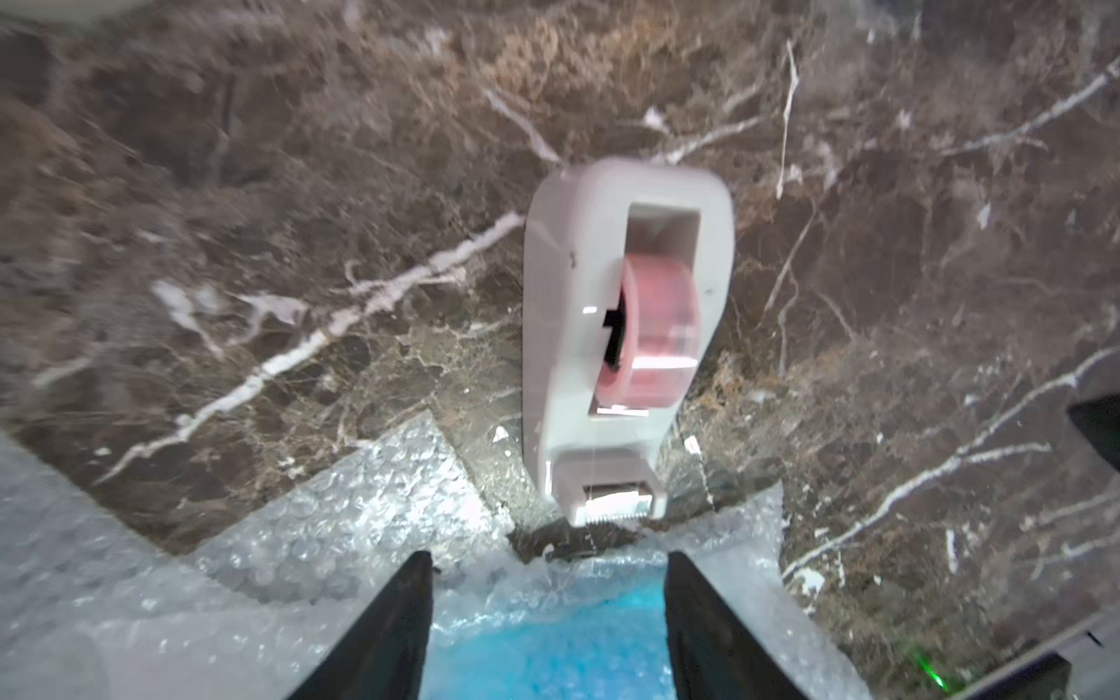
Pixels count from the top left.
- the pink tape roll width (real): 0.024 meters
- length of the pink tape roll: 0.043 meters
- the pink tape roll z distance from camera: 0.116 meters
